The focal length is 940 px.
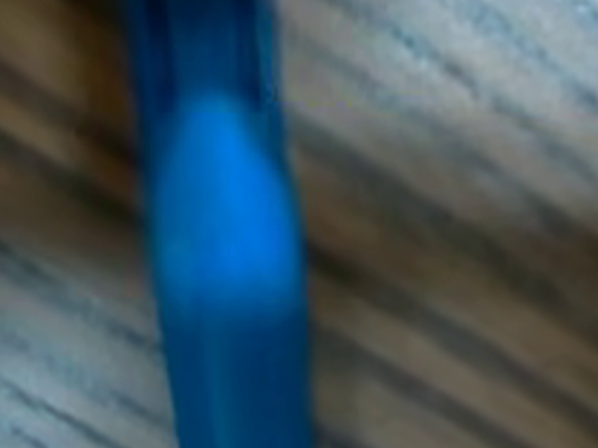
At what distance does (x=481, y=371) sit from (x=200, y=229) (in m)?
0.036

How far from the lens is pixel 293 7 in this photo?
0.072m

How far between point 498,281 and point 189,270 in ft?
0.102

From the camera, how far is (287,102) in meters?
0.075

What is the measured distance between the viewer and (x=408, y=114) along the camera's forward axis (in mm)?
75

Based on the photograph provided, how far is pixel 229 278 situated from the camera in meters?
0.062

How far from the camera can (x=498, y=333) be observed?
84 mm

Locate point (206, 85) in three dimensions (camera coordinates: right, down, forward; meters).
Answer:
(-0.006, -0.009, 0.060)

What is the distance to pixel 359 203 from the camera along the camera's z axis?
78 mm

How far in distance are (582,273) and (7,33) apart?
51 millimetres

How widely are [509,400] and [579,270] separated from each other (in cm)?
1.4

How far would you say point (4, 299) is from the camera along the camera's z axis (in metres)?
0.080

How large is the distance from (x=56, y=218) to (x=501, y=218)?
3.7cm

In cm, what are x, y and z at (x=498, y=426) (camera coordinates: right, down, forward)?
(1.9, 1.9, 8.8)

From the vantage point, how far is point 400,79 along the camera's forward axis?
0.244ft

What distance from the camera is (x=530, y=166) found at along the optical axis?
7.8cm

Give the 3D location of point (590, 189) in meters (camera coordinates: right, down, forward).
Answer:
(0.024, -0.003, 0.079)
